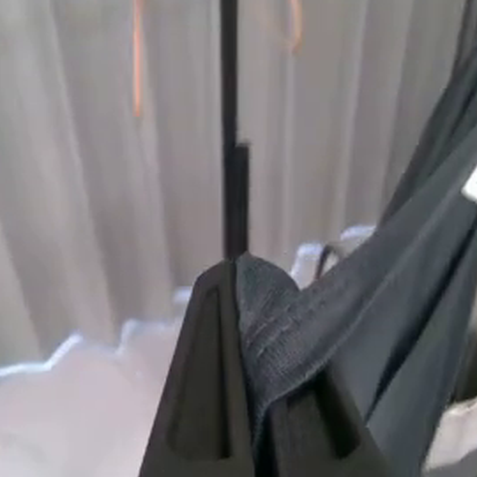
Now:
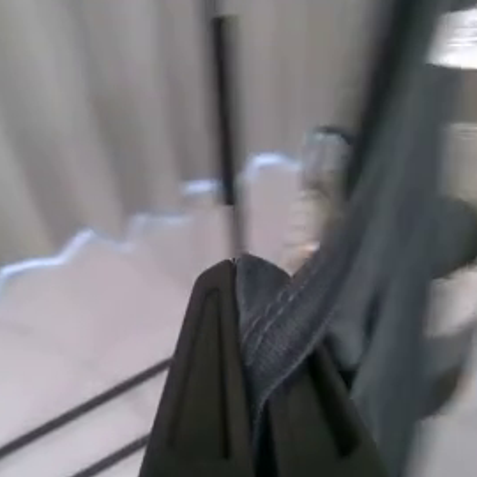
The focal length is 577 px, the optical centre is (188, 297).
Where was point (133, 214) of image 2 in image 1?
[126, 320]
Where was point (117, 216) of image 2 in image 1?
[110, 321]
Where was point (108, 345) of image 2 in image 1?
[97, 458]
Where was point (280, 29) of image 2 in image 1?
[274, 149]
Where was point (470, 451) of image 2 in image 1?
out of view
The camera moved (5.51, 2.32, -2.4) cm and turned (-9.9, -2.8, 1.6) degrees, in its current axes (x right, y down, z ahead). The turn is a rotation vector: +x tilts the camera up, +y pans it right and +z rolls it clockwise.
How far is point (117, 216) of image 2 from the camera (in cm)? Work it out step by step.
Match in image 1: (110, 321)
Lens distortion: small
Without the rotation = (110, 321) rotated by (9.9, 2.8, -1.6) degrees = (137, 223)
Parallax in x = 137 - 117 = 20 px
Pixels from centre = 137 - 188 = -51 px
Depth = (focal length * move right - pixels from centre * move ahead) / parallax = (577 * 5.51 - (-51) * (-2.4)) / 20 = (3179.27 - 122.4) / 20 = 3056.87 / 20 = 152.8 cm
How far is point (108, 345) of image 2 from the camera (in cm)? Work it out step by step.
Match in image 1: (97, 458)
Lens distortion: small
Without the rotation = (97, 458) rotated by (9.9, 2.8, -1.6) degrees = (131, 356)
Parallax in x = 131 - 108 = 23 px
Pixels from centre = 131 - 188 = -57 px
Depth = (focal length * move right - pixels from centre * move ahead) / parallax = (577 * 5.51 - (-57) * (-2.4)) / 23 = (3179.27 - 136.8) / 23 = 3042.47 / 23 = 132.3 cm
